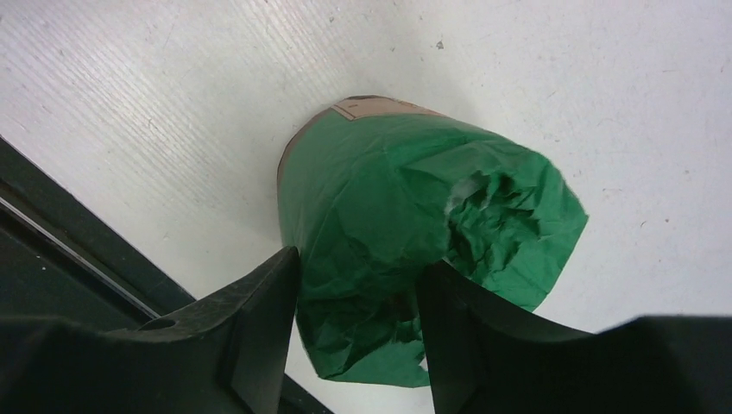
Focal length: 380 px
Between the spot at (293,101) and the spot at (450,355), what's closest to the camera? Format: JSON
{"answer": "spot at (450,355)"}
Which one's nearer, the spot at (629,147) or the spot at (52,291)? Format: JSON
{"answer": "spot at (52,291)"}
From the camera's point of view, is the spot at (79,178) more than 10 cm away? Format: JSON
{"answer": true}
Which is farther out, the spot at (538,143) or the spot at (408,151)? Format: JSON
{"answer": "spot at (538,143)"}
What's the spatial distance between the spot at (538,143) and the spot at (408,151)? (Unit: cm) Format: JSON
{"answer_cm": 19.5}
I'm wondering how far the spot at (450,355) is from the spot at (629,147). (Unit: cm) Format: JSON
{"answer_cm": 30.3}
